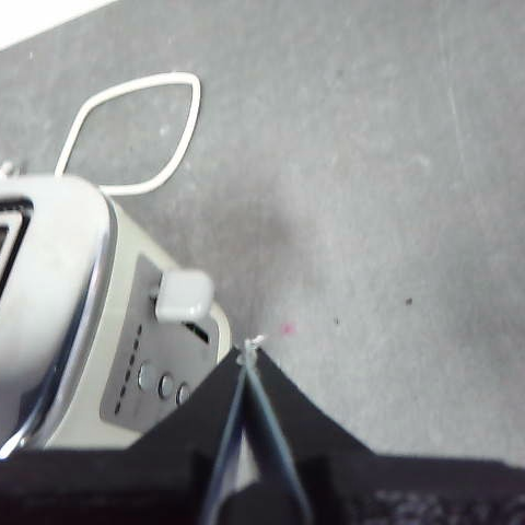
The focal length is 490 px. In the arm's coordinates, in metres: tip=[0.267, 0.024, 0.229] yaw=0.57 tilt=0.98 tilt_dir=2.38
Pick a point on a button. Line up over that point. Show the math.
Button: pixel (166, 383)
Going straight down, the gripper lands at: (369, 482)
Offset right in the image: about -0.088 m
Offset up in the image: about 0.037 m
Image right, in the arm's axes = (cos(yaw), sin(yaw)) = (cos(0.57), sin(0.57)) = (0.842, 0.540)
Image up, in the arm's axes = (-sin(yaw), cos(yaw)) = (-0.540, 0.842)
Move = offset right * image right + offset up * image up = -0.088 * (0.842, 0.540) + 0.037 * (-0.540, 0.842) = (-0.094, -0.016) m
New position = tip + move = (0.267, 0.024) + (-0.094, -0.016) = (0.173, 0.008) m
Length of the move = sqrt((-0.094)^2 + (-0.016)^2) = 0.095 m
Lined up before the move (within 0.02 m)? 0.095 >= 0.02, so no
